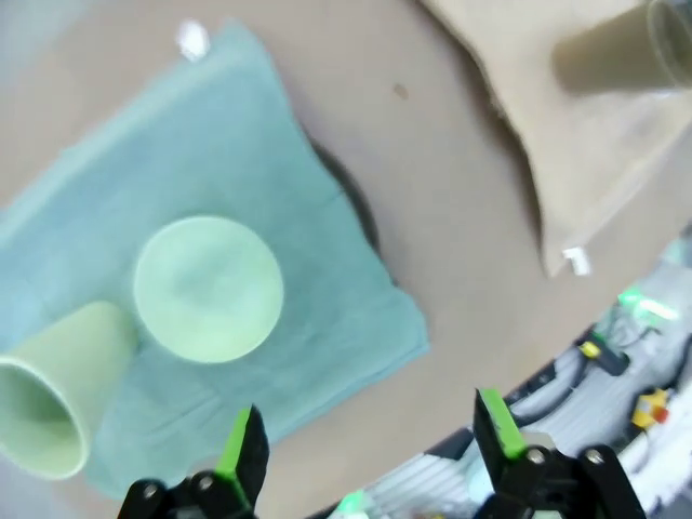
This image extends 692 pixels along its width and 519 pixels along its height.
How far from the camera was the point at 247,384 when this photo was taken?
1.162 ft

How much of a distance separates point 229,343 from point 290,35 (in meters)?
0.265

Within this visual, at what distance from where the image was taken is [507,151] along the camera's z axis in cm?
36.1

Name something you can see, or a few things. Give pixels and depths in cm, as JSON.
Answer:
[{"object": "green bowl", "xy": [208, 288], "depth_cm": 28.7}]

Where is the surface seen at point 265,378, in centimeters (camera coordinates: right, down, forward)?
(-7.6, 10.6, 35.5)

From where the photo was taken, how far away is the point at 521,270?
1.300ft

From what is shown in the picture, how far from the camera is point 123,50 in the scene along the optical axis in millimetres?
272

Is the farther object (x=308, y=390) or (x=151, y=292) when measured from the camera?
(x=308, y=390)

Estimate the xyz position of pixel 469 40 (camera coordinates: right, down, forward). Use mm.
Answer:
(115, -210, 313)

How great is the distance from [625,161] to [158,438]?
61.1 cm

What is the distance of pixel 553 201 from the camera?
14.14 inches

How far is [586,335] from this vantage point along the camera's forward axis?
57.6cm

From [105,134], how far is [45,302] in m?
0.172

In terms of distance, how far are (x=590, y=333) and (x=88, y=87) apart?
771 millimetres

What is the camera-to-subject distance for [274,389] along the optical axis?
0.356 m

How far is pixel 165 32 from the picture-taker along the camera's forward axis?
0.277 meters

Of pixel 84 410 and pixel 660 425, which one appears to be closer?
pixel 84 410

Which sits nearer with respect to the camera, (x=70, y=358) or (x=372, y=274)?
(x=70, y=358)
